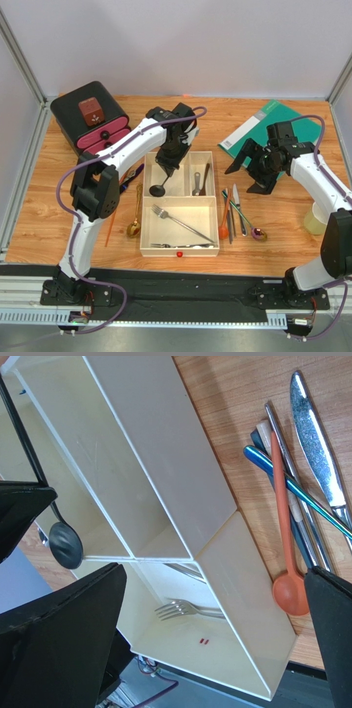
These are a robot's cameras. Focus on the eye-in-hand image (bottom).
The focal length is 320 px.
[INFO] the knife at column 320, row 466 z distance from camera: 0.200 metres
[INFO] foreground pick, the black spoon at column 65, row 544 vs the blue-purple spoon at column 347, row 532: The blue-purple spoon
[INFO] nearer the camera, point column 268, row 587 or point column 8, row 451: Point column 268, row 587
[INFO] the orange spoon at column 284, row 525/point column 128, row 565 closer to camera: The orange spoon at column 284, row 525
[INFO] point column 66, row 656/point column 180, row 626 farther from lens: Point column 180, row 626
[INFO] depth at point column 292, row 683: 0.388 metres
[INFO] camera range to point column 23, row 413: 0.356 metres
